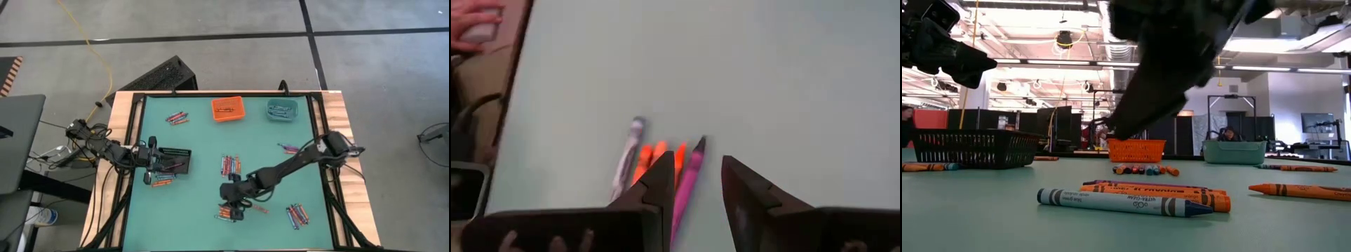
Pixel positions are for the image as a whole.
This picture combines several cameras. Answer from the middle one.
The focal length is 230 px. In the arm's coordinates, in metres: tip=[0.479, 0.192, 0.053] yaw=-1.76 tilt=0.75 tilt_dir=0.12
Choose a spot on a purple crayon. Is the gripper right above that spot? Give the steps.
Purple crayon: pixel (688, 180)
Spot straight below the gripper: (711, 176)
Offset right in the picture ≈ -0.014 m
Offset up in the picture ≈ -0.003 m
Picture right, in the arm's axes = (cos(yaw), sin(yaw)) = (cos(-1.76), sin(-1.76)) = (-0.188, -0.982)
Picture up, in the arm's axes = (-sin(yaw), cos(yaw)) = (0.982, -0.188)
Move = offset right * picture right + offset up * picture up = -0.014 * (-0.188, -0.982) + (-0.003) * (0.982, -0.188) = (0.000, 0.014) m
Goal = tip + move = (0.479, 0.192) + (0.000, 0.014) = (0.479, 0.206) m
Length of the move = sqrt(0.000^2 + 0.014^2) = 0.014 m
Lined up (within 0.02 m)? 0.014 < 0.02, so yes
